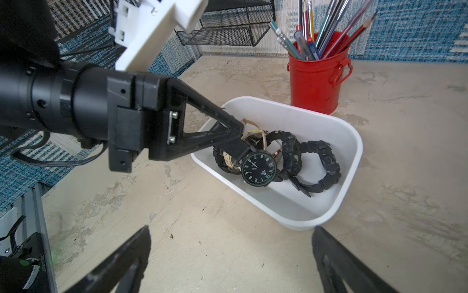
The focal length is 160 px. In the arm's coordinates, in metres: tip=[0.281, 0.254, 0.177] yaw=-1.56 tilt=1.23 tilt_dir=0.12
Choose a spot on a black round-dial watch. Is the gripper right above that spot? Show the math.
Black round-dial watch: pixel (258, 169)
Going straight down, the gripper lands at: (269, 278)
Gap right in the image ≈ 0.012 m, after correcting for the viewing angle (in raw pixels, the point is left of the landing spot)
Gap up in the image ≈ 0.090 m
Image right, in the arm's axes = (cos(yaw), sin(yaw)) = (cos(-1.56), sin(-1.56)) = (0.011, -1.000)
Image up, in the arm's axes = (-sin(yaw), cos(yaw)) = (1.000, 0.011)
Move = gap right × image right + gap up × image up = 0.012 × (0.011, -1.000) + 0.090 × (1.000, 0.011) = (0.090, -0.011) m
Goal = tip + move = (0.281, 0.254) + (0.090, -0.011) = (0.371, 0.243) m
Distance to move = √(0.090² + (-0.011)²) = 0.091 m
Lined up (within 0.02 m)? 0.091 ≥ 0.02, so no
